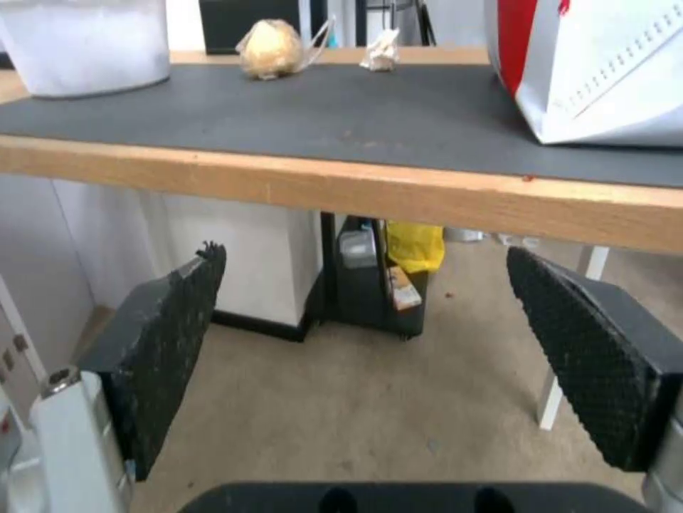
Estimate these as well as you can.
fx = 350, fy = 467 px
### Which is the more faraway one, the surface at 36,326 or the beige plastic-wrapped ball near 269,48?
The surface at 36,326.

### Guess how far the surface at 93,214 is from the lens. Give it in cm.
Around 124.8 centimeters.

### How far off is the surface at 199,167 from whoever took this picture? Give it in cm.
Around 28.2 centimeters.

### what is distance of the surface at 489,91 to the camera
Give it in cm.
Around 40.0 centimeters.

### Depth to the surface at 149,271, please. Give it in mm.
Around 1279 millimeters.

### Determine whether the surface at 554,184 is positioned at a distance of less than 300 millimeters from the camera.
Yes.

